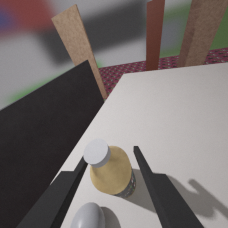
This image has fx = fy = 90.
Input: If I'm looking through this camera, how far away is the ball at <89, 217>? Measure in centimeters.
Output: 16 cm
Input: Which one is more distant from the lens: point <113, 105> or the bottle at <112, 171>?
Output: point <113, 105>
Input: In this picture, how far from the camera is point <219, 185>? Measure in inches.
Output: 7 in
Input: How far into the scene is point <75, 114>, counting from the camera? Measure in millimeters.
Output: 742 mm
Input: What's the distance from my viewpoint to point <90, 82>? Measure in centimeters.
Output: 88 cm
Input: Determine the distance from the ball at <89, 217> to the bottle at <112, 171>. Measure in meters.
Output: 0.13 m
